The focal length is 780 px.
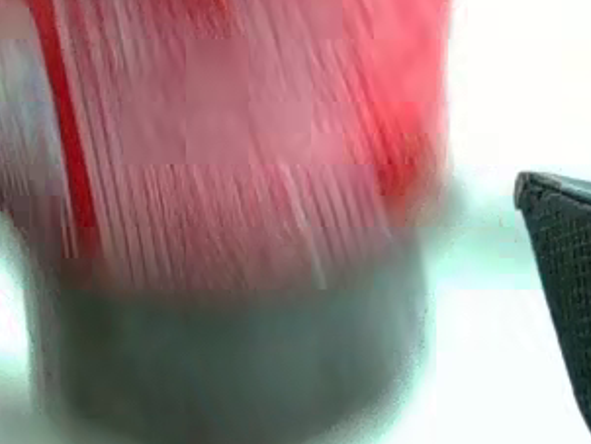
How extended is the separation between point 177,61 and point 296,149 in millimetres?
16

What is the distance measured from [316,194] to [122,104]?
0.023 meters

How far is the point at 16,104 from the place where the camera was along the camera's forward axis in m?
0.076

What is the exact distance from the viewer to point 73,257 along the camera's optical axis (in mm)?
86

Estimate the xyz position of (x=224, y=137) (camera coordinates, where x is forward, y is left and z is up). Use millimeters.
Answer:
(73, 7, 8)

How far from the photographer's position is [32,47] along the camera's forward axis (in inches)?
2.74

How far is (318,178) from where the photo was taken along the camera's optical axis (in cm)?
8.1

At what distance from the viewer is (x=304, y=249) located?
8.6cm

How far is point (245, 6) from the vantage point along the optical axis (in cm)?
6.5

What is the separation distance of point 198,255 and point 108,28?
0.027 metres

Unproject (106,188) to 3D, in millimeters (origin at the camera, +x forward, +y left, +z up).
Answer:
(77, 19, 3)

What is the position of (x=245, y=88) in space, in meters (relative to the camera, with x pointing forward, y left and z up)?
(0.071, 0.005, 0.012)

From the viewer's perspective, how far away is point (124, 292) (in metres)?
0.086

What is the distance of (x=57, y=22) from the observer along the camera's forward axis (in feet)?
0.219

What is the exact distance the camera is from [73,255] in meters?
0.086
